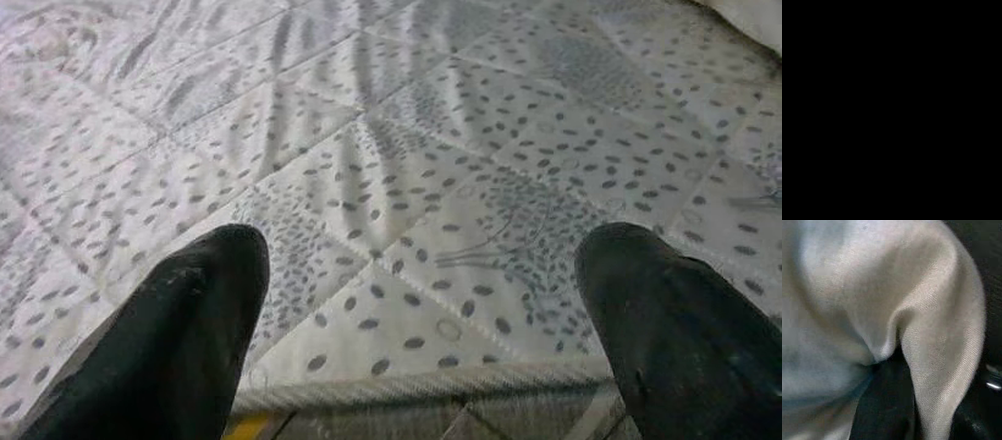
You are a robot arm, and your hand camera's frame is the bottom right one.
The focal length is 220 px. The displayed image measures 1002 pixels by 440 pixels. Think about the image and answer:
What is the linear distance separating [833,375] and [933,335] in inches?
1.37

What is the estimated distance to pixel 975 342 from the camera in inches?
2.44

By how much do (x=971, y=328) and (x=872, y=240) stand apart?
0.037 metres

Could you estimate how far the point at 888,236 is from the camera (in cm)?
6.1

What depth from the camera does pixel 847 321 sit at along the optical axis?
6.6 cm

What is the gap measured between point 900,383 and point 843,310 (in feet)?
0.090

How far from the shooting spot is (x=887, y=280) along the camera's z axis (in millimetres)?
62

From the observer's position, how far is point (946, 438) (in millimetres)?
60

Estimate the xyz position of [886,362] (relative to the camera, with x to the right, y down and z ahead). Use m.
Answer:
(-0.002, 0.010, 0.072)

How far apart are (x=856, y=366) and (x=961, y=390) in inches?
1.36

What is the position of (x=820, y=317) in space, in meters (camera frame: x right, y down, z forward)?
(-0.020, -0.004, 0.064)

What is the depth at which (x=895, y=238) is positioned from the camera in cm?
6.1

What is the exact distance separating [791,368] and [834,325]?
0.76 inches

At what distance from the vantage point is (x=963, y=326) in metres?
0.061

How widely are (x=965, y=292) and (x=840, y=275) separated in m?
0.035

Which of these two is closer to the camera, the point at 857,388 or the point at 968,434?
the point at 968,434

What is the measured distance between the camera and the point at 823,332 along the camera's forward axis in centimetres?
6.6

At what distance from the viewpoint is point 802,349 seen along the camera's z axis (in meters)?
0.066

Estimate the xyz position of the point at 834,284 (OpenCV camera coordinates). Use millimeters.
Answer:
(-16, -12, 62)
